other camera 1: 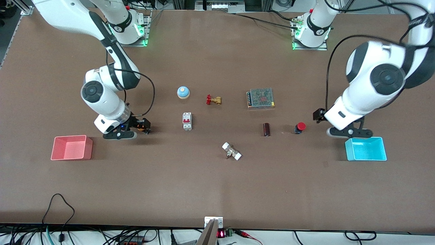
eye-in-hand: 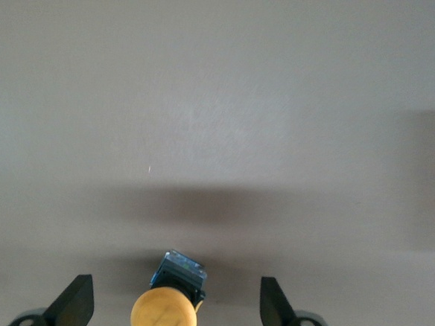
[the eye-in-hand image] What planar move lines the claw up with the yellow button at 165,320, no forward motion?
Left: 0.7 cm, down: 1.8 cm
